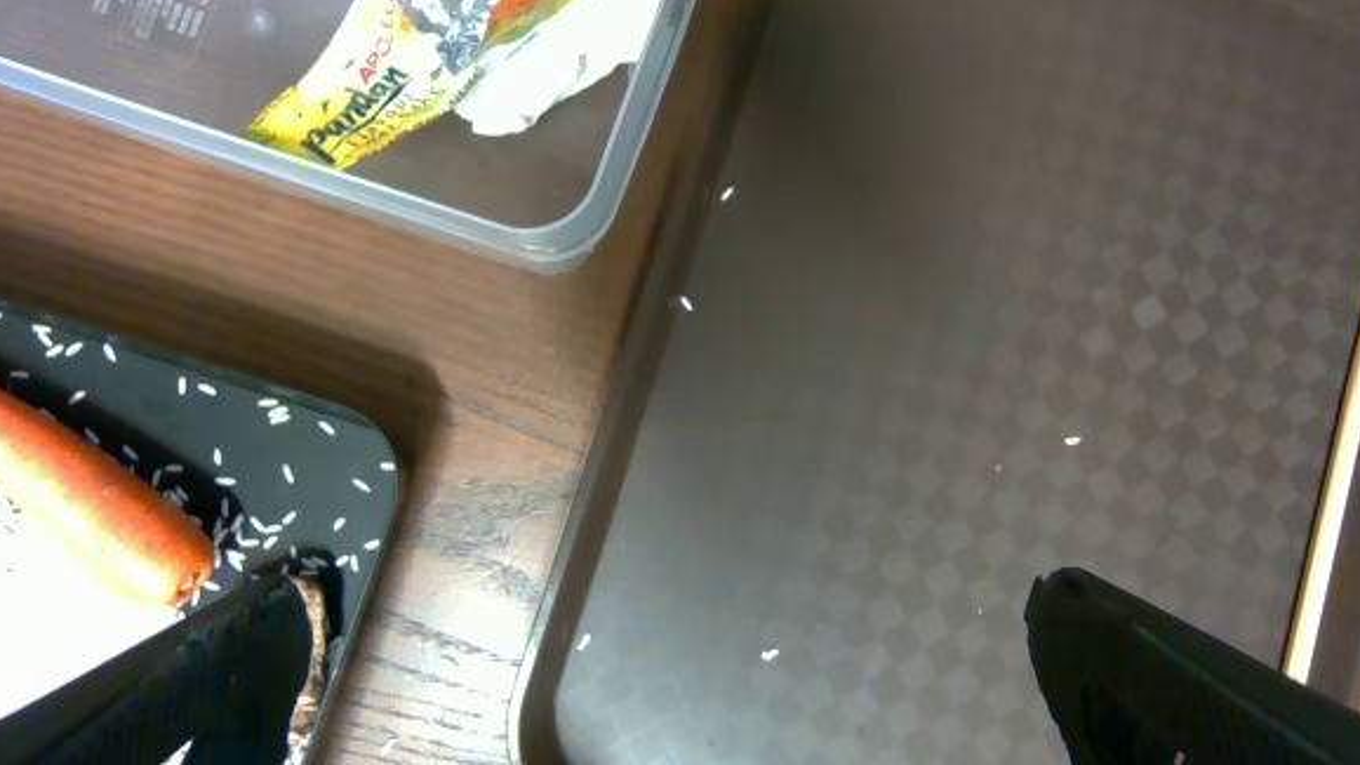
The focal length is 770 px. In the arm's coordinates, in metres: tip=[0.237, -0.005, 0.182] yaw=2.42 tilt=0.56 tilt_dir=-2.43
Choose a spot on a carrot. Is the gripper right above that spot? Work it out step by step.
Carrot: at (125, 530)
Going straight down, the gripper lands at: (623, 484)
Error right in the image ≈ -0.160 m
Error up in the image ≈ -0.014 m
Image right, in the arm's axes = (cos(yaw), sin(yaw)) = (cos(2.42), sin(2.42)) = (-0.751, 0.661)
Image up, in the arm's axes = (-sin(yaw), cos(yaw)) = (-0.661, -0.751)
Move = error right * image right + error up * image up = -0.160 * (-0.751, 0.661) + (-0.014) * (-0.661, -0.751) = (0.129, -0.095) m
New position = tip + move = (0.237, -0.005) + (0.129, -0.095) = (0.366, -0.100) m
Length of the move = sqrt(0.129^2 + (-0.095)^2) = 0.160 m
Lined up (within 0.02 m)? 0.160 >= 0.02, so no
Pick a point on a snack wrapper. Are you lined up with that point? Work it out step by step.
Snack wrapper: at (455, 1)
Going straight down, the gripper lands at: (623, 484)
Error right in the image ≈ -0.060 m
Error up in the image ≈ 0.162 m
Image right, in the arm's axes = (cos(yaw), sin(yaw)) = (cos(2.42), sin(2.42)) = (-0.751, 0.661)
Image up, in the arm's axes = (-sin(yaw), cos(yaw)) = (-0.661, -0.751)
Move = error right * image right + error up * image up = -0.060 * (-0.751, 0.661) + 0.162 * (-0.661, -0.751) = (-0.062, -0.161) m
New position = tip + move = (0.237, -0.005) + (-0.062, -0.161) = (0.175, -0.166) m
Length of the move = sqrt((-0.062)^2 + (-0.161)^2) = 0.173 m
Lined up (within 0.02 m)? 0.173 >= 0.02, so no
